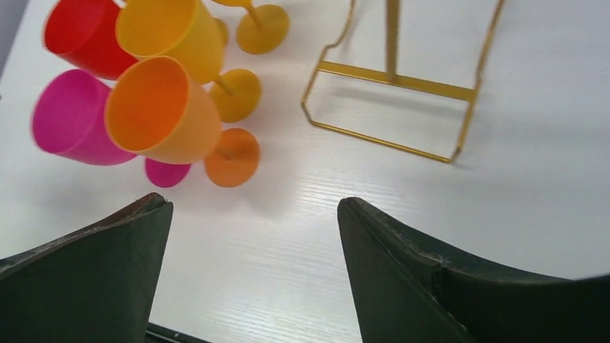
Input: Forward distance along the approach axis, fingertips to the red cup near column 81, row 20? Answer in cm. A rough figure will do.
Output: approx. 28 centimeters
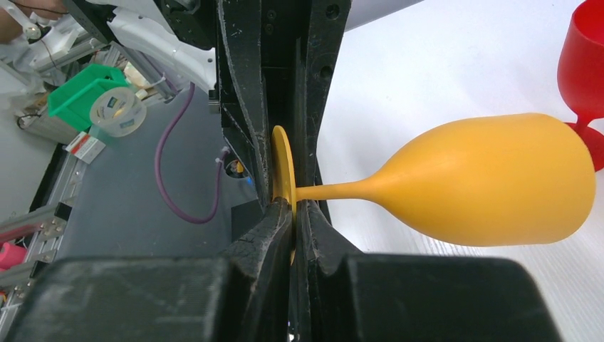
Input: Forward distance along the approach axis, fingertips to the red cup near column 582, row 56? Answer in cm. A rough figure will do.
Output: approx. 15 centimeters
